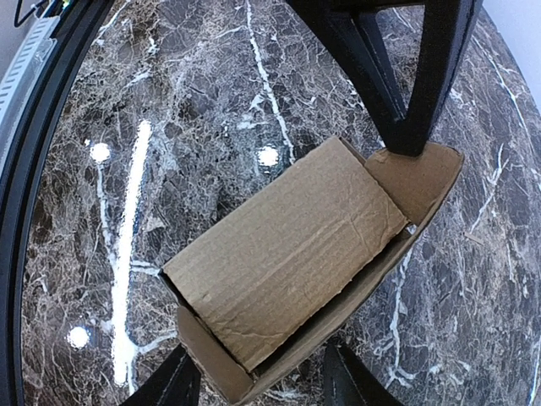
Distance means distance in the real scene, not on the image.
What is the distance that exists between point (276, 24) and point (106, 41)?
204 mm

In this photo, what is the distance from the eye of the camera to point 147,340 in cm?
19.4

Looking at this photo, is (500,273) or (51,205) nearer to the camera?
(51,205)

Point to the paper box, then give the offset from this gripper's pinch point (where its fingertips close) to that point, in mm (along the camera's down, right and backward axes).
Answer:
[287, 255], offset (-29, 11, -31)

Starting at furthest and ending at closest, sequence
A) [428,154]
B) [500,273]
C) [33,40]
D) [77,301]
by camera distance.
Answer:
1. [33,40]
2. [500,273]
3. [77,301]
4. [428,154]

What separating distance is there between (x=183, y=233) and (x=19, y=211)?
0.17 meters

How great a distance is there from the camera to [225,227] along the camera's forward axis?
0.13 meters

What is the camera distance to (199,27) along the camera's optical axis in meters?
0.29

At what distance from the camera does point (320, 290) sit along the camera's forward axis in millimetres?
119

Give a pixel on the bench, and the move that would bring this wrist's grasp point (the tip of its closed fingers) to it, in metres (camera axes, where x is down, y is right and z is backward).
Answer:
(111,127), offset (-0.123, -0.142, -0.147)

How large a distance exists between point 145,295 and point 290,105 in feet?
0.69

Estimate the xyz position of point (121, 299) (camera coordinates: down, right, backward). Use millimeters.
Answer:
(75, -111, -200)

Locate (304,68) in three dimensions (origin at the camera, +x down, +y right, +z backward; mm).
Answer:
(-142, 44, -281)

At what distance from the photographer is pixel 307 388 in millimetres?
195

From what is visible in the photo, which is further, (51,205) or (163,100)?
(163,100)

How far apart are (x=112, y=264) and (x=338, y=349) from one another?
191 millimetres

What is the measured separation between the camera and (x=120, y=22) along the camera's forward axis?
0.28 metres

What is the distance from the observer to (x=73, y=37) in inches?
10.62

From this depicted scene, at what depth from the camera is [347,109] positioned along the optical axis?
0.27 meters
